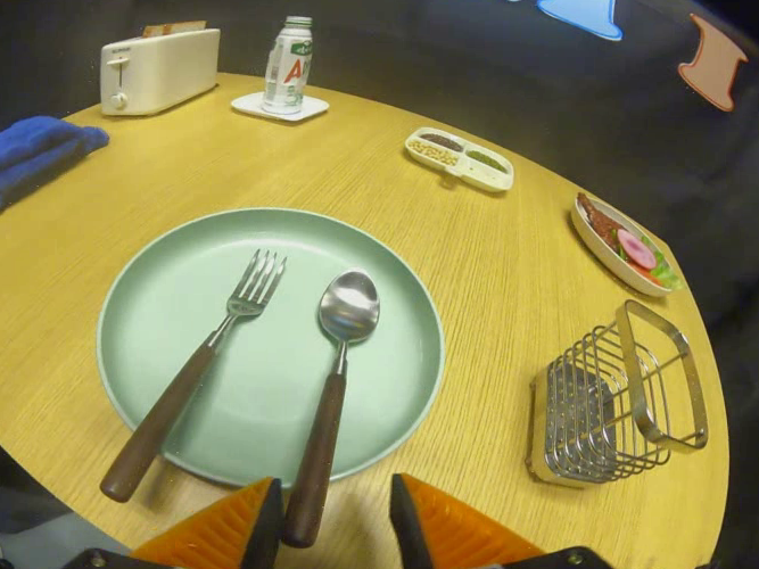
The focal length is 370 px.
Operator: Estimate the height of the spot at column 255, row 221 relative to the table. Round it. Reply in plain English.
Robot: Measured up from the table, the spot at column 255, row 221 is at 1 inch.
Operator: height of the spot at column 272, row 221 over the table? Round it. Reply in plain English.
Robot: The spot at column 272, row 221 is 1 inch above the table.
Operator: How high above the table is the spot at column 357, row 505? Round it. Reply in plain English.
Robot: The spot at column 357, row 505 is 0 inches above the table.
